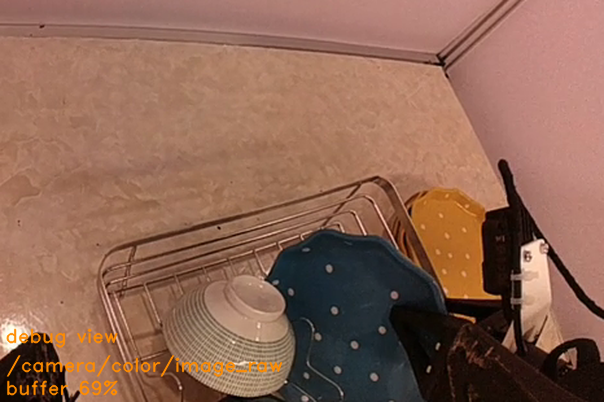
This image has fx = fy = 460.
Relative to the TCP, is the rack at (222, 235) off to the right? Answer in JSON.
{"value": false}
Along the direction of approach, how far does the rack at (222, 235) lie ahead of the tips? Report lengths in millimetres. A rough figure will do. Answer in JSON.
{"value_mm": 312}
